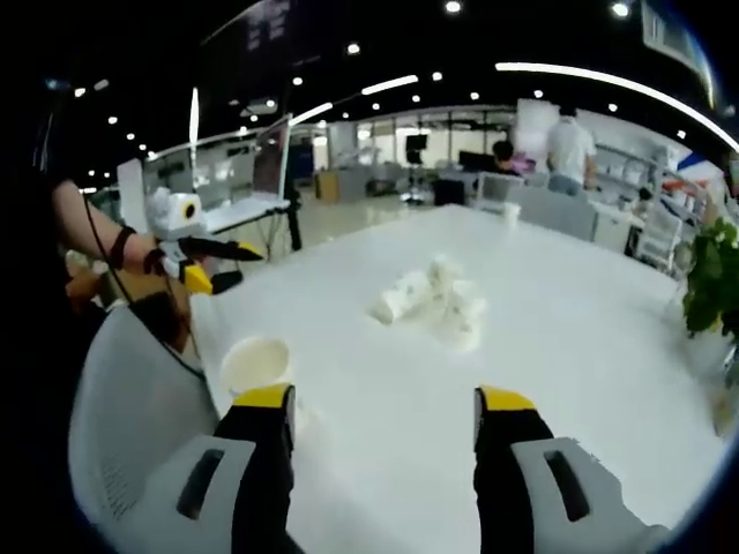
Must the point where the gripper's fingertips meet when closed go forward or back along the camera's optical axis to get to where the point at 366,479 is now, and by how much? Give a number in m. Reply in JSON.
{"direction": "forward", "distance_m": 0.049}

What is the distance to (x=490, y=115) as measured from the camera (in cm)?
401.5

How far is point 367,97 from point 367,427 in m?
6.409

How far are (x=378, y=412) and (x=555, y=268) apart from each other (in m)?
0.599

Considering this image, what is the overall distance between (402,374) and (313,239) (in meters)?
3.176

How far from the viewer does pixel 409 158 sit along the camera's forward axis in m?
4.461

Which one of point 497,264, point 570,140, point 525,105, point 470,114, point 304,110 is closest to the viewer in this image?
point 497,264

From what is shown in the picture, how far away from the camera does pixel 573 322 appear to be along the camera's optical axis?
353mm

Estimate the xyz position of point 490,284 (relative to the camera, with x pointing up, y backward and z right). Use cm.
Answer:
(-0.7, -49.0, 23.1)

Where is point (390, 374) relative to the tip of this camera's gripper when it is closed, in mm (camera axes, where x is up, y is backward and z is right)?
(-65, -172, 0)

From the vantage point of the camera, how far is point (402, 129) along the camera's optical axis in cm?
489.0

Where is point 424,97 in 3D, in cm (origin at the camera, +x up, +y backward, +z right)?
(423.3, -443.1, 96.8)

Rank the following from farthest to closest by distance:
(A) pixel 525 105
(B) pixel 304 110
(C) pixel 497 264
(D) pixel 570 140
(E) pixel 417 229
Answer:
(B) pixel 304 110
(A) pixel 525 105
(D) pixel 570 140
(E) pixel 417 229
(C) pixel 497 264

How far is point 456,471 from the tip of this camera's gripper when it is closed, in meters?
0.151

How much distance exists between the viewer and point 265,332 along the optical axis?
37.8cm

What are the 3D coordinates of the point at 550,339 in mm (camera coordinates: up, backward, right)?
(-96, -325, 274)

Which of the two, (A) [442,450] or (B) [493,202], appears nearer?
(A) [442,450]

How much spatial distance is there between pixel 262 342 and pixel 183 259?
6.50 inches

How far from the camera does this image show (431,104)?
4462 millimetres

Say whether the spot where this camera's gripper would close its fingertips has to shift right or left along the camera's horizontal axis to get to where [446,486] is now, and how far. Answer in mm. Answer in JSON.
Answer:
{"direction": "right", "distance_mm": 49}

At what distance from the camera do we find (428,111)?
4.567 metres

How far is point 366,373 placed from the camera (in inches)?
11.96

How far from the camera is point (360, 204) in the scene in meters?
4.882

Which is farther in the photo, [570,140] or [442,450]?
[570,140]

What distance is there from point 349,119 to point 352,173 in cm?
185.2

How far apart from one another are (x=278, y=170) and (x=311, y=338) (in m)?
0.462

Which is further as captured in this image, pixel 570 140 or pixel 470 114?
pixel 470 114
